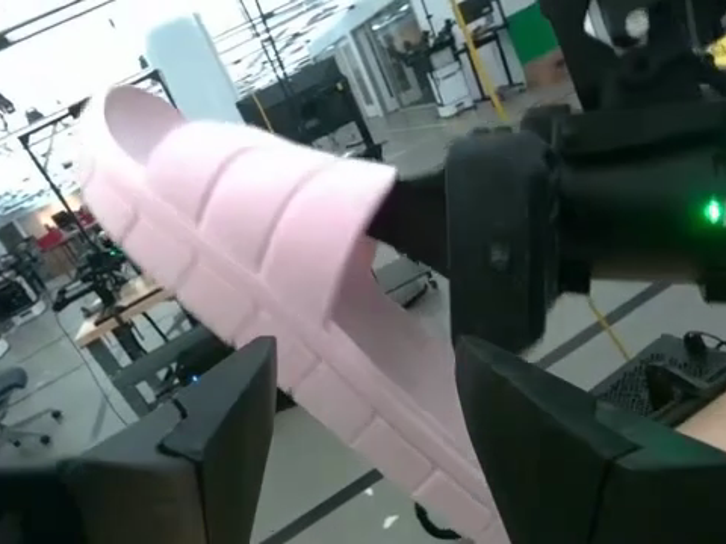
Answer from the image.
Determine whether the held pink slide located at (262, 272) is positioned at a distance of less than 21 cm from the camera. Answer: yes
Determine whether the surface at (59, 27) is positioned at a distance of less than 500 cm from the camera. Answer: yes
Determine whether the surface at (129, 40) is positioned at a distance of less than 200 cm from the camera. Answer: no
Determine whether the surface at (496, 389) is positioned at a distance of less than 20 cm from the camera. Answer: yes
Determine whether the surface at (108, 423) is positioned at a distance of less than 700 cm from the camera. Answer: yes
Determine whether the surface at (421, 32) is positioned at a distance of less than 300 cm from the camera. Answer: no
